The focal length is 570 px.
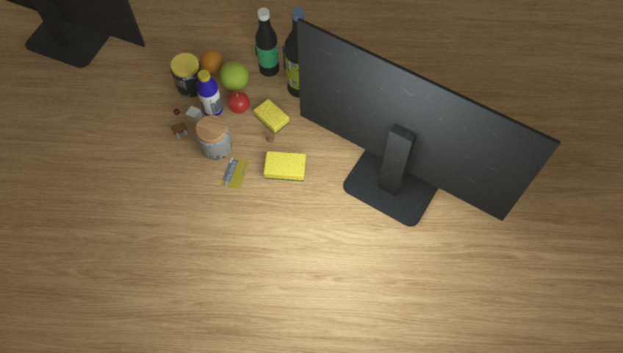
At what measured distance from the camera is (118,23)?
5.059 ft

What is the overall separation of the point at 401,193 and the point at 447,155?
25.4 centimetres

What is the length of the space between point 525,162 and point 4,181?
1295 mm

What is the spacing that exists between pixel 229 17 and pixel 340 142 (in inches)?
22.32

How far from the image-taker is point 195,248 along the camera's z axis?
1411 millimetres

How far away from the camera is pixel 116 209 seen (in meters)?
1.462

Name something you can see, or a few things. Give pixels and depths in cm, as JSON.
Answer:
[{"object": "jar", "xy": [213, 137], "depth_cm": 144.7}, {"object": "card", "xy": [235, 173], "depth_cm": 151.1}, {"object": "sponge", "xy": [285, 166], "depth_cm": 148.6}]

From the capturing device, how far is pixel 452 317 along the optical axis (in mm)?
1331

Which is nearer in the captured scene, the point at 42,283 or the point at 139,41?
the point at 42,283

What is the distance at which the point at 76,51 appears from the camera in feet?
5.562

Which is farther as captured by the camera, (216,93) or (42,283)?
(216,93)

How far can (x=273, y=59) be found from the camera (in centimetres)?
160.4

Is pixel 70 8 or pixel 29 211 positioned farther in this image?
pixel 70 8

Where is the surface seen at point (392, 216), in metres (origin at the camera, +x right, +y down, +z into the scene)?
(0.207, 0.102, 1.442)

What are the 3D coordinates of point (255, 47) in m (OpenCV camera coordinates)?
(-0.165, -0.379, 1.667)

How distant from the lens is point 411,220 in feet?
4.713

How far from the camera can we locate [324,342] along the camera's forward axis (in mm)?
1304

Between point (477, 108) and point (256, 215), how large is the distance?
2.095ft
